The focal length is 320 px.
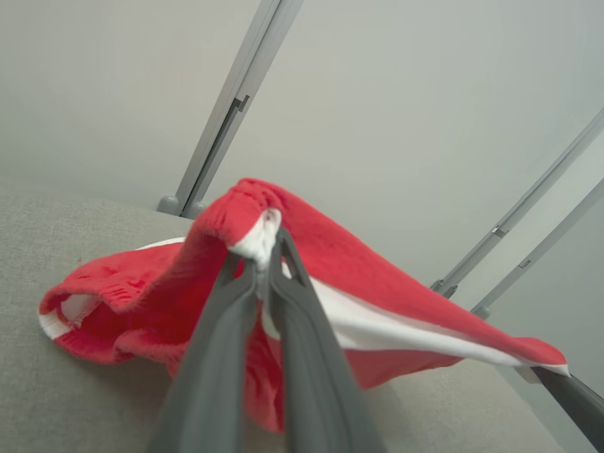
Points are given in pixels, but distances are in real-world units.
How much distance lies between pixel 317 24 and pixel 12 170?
62.2 cm

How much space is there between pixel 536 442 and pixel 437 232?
0.757 meters

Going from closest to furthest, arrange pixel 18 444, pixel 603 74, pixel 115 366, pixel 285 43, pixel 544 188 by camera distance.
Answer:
pixel 18 444
pixel 115 366
pixel 285 43
pixel 603 74
pixel 544 188

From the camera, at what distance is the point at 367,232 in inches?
38.91

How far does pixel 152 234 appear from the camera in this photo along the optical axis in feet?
1.162

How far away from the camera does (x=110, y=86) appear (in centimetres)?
50.9

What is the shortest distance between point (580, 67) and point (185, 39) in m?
1.051

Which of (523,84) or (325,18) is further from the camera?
(523,84)

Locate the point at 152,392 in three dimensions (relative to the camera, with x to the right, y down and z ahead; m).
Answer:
(-0.100, 0.112, 0.209)

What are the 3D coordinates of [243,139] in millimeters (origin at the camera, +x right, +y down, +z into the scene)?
(-124, -184, 670)

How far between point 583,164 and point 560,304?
1.559 ft

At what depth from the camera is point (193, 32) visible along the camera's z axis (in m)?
0.514

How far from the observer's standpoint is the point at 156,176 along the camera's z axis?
2.084 ft

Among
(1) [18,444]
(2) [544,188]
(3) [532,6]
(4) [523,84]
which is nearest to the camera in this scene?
(1) [18,444]

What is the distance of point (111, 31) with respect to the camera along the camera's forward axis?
46.6cm

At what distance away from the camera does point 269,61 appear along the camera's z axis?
596 millimetres

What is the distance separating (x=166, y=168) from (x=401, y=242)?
764 mm

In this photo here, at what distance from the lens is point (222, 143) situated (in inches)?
25.95

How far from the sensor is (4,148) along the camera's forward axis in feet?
1.626

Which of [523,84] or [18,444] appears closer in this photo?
[18,444]

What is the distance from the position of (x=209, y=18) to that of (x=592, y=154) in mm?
1266

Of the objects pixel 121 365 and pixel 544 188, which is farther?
pixel 544 188

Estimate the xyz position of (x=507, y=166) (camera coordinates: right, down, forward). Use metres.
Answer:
(0.637, -0.187, 1.048)
